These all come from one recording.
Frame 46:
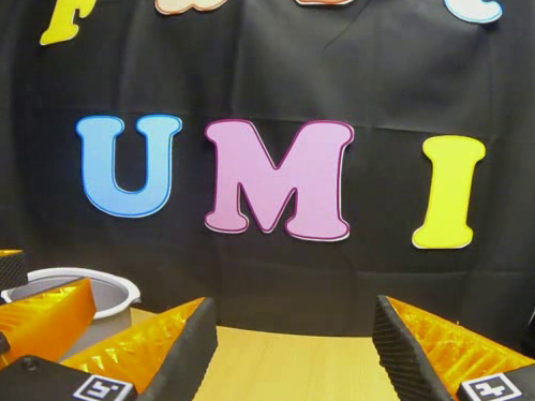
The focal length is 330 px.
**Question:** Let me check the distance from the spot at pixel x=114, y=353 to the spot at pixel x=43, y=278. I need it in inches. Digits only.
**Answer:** 14.8

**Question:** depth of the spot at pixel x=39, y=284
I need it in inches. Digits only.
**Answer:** 13.4

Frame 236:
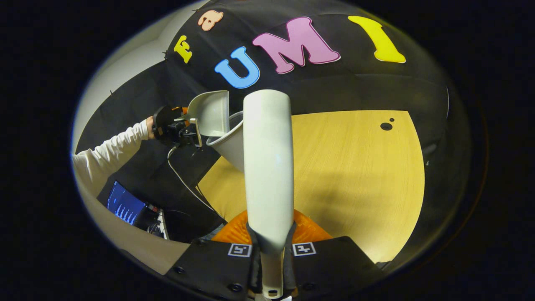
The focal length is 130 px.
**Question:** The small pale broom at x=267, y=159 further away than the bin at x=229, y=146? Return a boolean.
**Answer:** False

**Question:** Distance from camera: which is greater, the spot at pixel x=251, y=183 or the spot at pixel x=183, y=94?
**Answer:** spot at pixel x=183, y=94

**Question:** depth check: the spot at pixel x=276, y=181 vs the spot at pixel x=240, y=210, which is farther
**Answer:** spot at pixel x=240, y=210

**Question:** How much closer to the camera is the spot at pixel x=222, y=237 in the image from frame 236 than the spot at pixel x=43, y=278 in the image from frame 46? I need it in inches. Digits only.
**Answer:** 10.8

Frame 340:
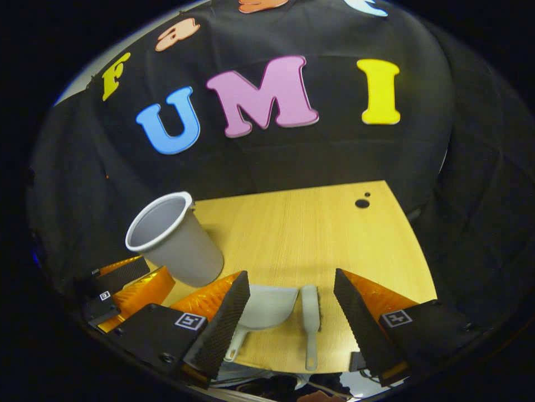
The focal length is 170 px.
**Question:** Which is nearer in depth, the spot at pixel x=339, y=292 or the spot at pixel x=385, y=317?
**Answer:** spot at pixel x=385, y=317

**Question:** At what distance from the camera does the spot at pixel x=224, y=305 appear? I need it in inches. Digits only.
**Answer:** 3.3

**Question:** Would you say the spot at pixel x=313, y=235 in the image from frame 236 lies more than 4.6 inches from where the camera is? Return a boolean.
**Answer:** False

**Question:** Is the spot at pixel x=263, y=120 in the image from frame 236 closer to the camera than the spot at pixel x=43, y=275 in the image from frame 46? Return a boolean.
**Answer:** True

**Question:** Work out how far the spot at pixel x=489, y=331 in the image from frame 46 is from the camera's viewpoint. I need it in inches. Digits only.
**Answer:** 22.0

